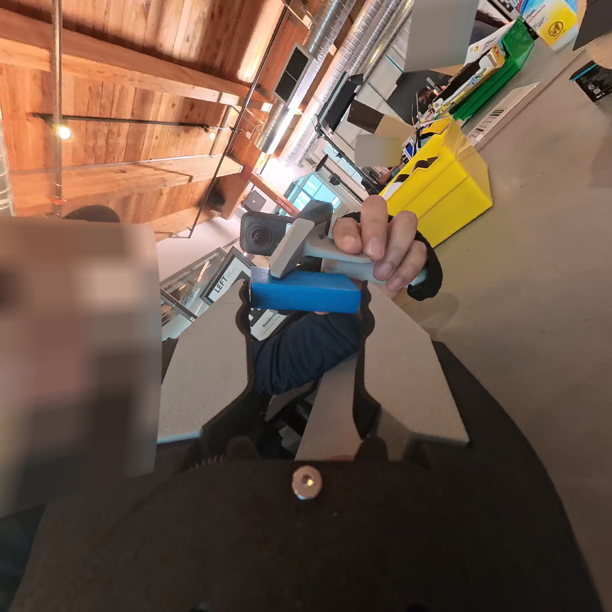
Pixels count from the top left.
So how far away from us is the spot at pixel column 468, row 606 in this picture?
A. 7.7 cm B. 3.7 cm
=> B. 3.7 cm
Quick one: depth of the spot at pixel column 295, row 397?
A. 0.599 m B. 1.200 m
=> A. 0.599 m
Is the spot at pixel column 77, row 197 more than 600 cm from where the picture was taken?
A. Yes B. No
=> B. No
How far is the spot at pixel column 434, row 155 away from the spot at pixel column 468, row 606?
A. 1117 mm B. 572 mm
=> B. 572 mm
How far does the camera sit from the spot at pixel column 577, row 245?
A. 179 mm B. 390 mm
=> A. 179 mm
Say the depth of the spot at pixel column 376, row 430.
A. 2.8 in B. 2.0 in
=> A. 2.8 in
